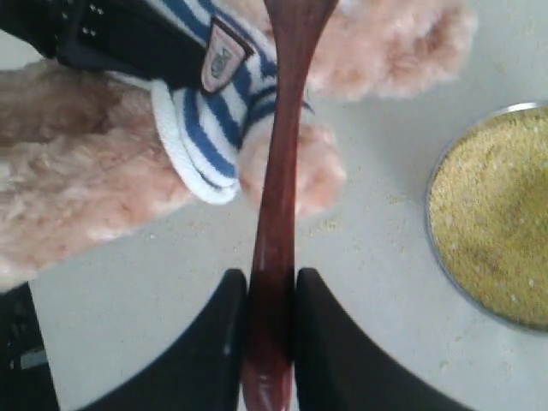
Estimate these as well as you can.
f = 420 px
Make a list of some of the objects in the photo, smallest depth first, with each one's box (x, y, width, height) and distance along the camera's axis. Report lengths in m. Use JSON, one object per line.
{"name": "pink plush toy", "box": [0, 0, 475, 291], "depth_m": 0.201}
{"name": "round metal bowl", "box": [425, 100, 123, 236], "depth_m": 0.275}

